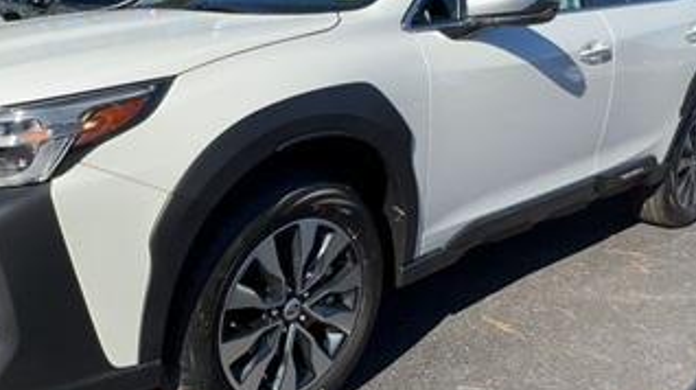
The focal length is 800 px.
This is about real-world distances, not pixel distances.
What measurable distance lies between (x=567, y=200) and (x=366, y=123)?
1.38 meters

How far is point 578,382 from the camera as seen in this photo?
2.94 meters

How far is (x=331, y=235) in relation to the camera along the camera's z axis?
8.16 feet

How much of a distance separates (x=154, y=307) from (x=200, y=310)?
0.56 feet

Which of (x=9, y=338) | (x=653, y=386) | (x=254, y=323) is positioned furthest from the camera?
(x=653, y=386)

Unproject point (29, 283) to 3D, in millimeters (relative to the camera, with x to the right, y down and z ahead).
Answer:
(-727, 202, 1796)

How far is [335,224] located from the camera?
248 centimetres

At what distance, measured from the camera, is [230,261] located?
2192mm

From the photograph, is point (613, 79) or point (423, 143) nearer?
point (423, 143)

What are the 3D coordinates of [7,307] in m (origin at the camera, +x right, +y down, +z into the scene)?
(-0.78, 0.26, 1.80)

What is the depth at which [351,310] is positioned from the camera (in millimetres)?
2643

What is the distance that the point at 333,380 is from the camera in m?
2.64

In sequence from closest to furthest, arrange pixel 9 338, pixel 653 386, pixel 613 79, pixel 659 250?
pixel 9 338
pixel 653 386
pixel 613 79
pixel 659 250

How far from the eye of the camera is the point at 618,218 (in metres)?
4.82

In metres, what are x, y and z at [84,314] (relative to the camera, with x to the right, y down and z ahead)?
(-0.64, 0.29, 1.91)

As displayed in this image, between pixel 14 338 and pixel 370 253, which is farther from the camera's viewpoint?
pixel 370 253

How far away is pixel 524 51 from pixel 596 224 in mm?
2007

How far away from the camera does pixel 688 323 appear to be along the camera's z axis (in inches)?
136

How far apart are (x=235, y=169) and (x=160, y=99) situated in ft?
0.90

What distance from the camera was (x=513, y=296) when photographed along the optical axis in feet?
11.9

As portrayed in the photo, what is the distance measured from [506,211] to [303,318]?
1010 millimetres

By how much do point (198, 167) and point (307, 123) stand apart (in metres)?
0.39

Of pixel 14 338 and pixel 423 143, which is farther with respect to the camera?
pixel 423 143
